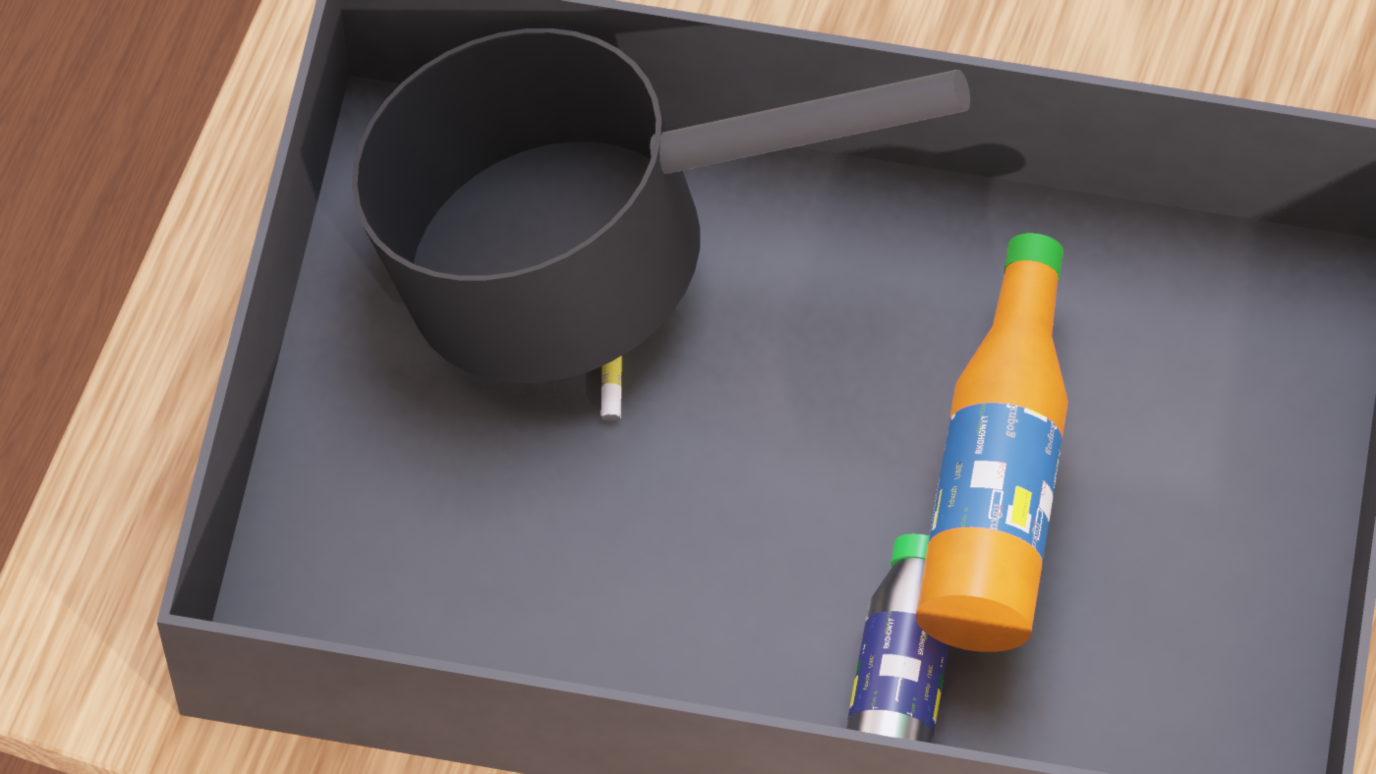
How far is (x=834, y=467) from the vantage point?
99.46 inches

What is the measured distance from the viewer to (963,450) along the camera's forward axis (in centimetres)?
244.0

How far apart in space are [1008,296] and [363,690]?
40.8cm

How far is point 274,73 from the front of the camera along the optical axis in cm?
264.1

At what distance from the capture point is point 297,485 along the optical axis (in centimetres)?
252.2

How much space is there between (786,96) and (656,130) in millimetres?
128

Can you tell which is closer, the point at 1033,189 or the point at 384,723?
the point at 384,723

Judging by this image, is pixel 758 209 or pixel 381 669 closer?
pixel 381 669

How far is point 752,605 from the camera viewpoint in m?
2.49

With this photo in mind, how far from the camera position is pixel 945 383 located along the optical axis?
2549 millimetres

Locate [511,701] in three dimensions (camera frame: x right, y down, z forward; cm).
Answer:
(-8.9, 15.9, 236.5)

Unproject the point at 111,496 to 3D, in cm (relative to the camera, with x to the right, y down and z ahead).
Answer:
(-30.9, 5.9, 252.2)

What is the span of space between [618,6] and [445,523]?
292mm

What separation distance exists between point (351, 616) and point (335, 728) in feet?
0.24

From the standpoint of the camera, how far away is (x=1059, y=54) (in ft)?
8.68

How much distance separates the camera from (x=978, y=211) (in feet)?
8.52

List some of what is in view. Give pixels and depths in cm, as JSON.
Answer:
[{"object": "bottle", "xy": [1000, 467], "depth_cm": 242.7}]
